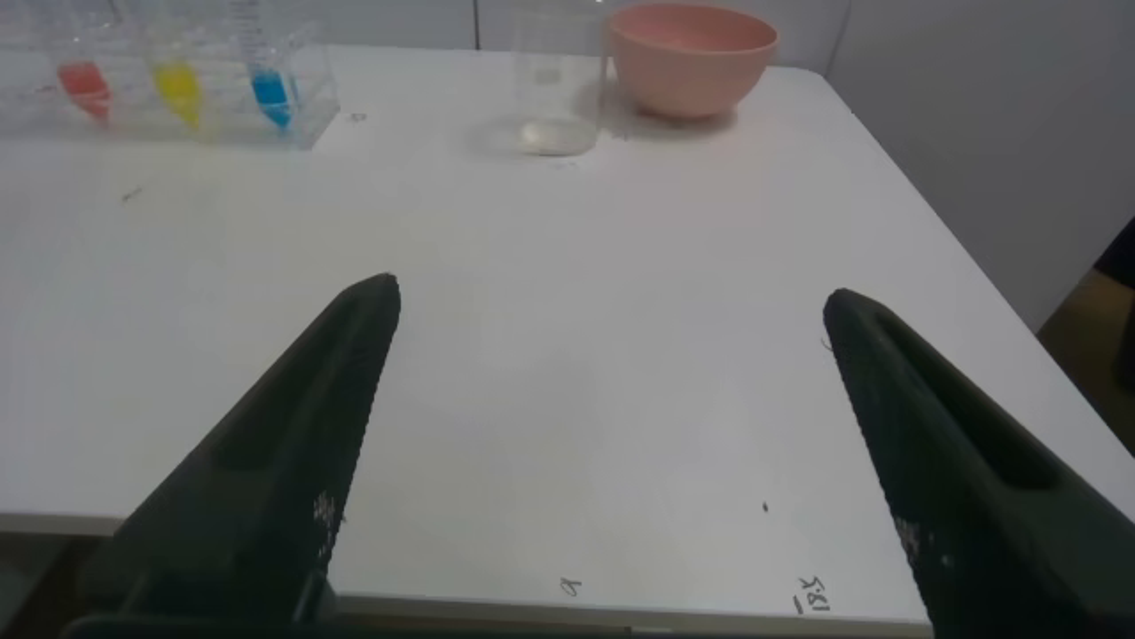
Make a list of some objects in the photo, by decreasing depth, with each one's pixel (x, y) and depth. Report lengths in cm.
- clear glass beaker: [559, 54], 47.4 cm
- pink bowl: [678, 61], 45.4 cm
- test tube with liquid: [254, 59], 43.2 cm

